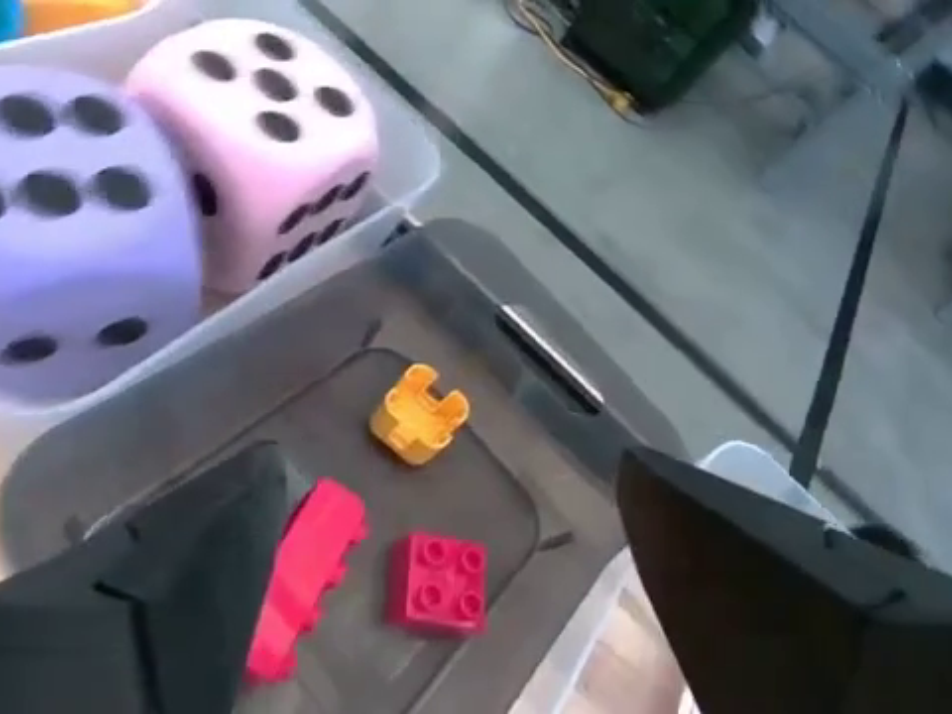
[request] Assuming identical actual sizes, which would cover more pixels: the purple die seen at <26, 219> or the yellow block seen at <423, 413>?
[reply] the purple die
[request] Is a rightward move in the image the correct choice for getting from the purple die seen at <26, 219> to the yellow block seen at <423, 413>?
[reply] yes
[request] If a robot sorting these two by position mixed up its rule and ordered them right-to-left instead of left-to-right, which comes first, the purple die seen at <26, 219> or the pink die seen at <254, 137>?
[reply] the pink die
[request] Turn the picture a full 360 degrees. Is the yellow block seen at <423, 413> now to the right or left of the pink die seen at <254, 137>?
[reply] right
